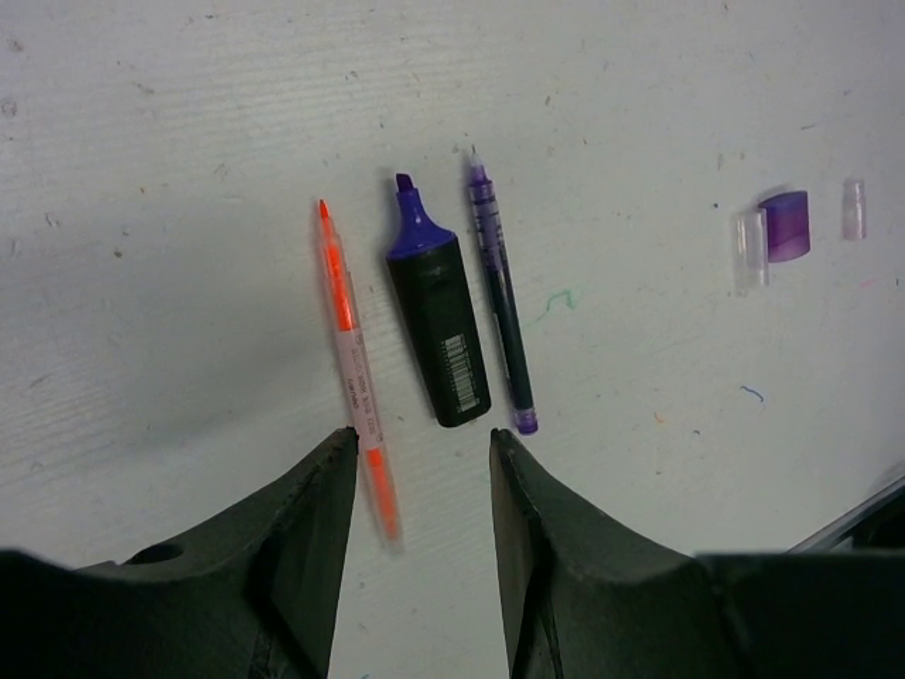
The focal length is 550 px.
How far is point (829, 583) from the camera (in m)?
0.033
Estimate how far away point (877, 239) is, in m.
0.330
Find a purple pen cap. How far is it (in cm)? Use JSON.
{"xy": [786, 208], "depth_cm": 27.5}
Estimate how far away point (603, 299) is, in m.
0.254
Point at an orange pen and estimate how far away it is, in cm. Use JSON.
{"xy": [349, 340], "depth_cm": 19.9}
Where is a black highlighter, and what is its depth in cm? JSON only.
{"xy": [426, 255], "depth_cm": 19.4}
